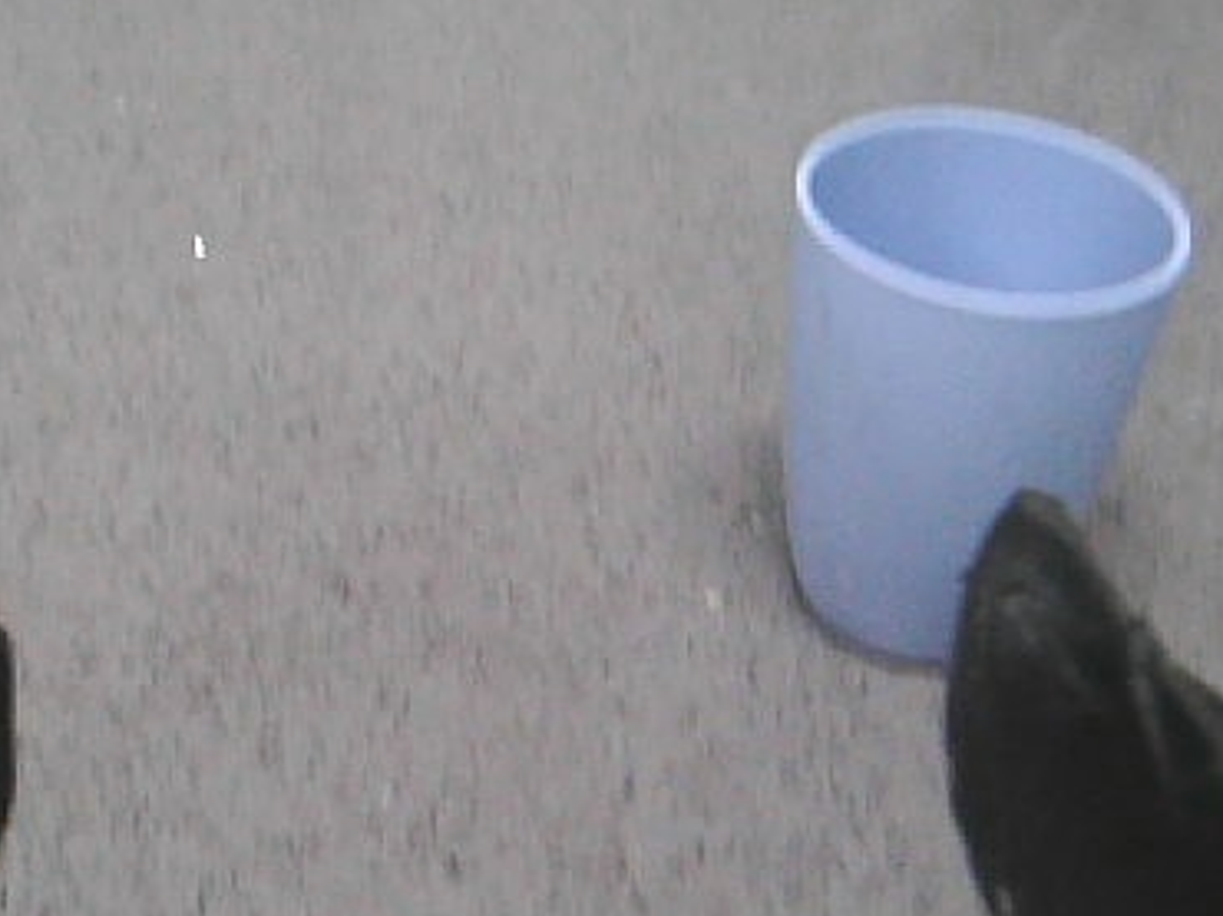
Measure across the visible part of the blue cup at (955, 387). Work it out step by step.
Physical size ≈ 6.9 cm
Endpoints: (789, 380), (1136, 395)
Size in pixels = √((1136 − 789)² + (395 − 380)²) = 347 px
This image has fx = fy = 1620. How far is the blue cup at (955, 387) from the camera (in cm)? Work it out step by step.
Depth = focal length × physical size ÷ size in pixels = 1620 × 6.9 ÷ 347 = 32.2 cm
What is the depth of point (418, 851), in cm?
32.6
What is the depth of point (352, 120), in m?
0.597
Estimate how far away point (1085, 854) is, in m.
0.092
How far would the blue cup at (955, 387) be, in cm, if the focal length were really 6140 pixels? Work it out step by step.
Depth = focal length × physical size ÷ size in pixels = 6140 × 6.9 ÷ 347 = 122.1 cm
